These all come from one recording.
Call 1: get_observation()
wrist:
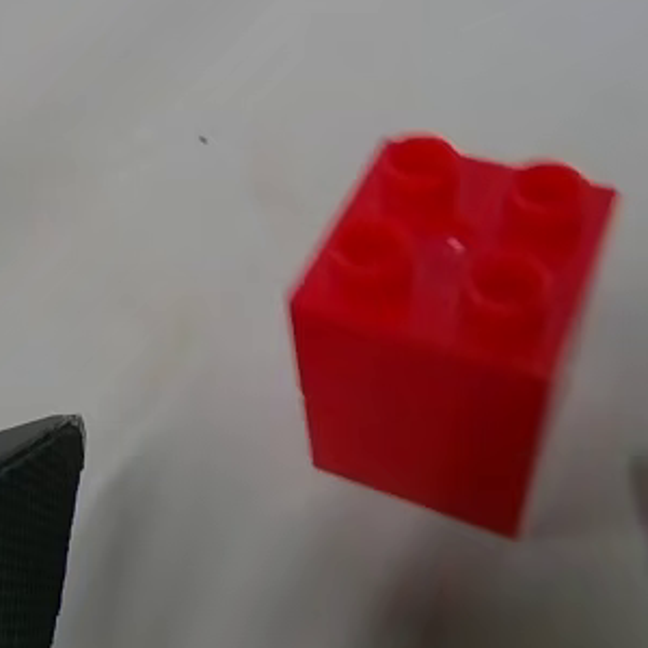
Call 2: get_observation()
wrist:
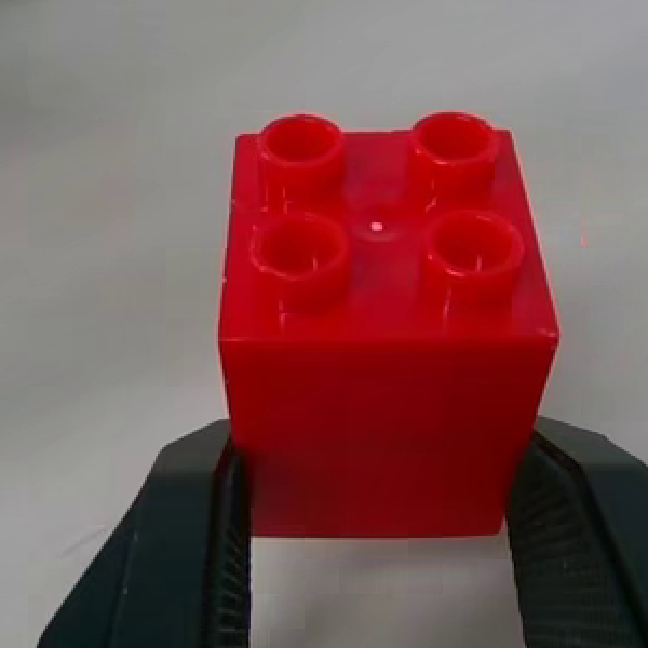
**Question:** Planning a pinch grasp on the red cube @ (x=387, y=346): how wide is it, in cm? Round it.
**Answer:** Probably around 3 cm.

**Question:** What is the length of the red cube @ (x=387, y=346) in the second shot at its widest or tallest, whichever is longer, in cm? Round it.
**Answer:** Looks like 4 cm.

